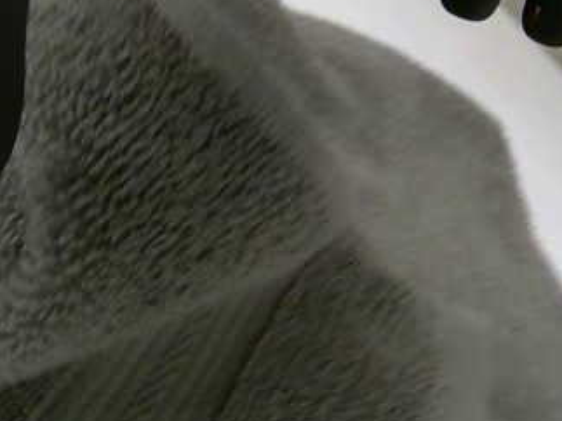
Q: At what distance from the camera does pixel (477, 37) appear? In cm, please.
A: 66.6
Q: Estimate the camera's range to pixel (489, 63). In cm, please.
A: 62.8
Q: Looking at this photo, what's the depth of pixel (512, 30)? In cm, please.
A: 73.0
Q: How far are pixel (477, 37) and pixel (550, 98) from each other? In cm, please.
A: 9.5
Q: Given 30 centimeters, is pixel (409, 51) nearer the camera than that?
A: no
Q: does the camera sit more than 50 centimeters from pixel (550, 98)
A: yes
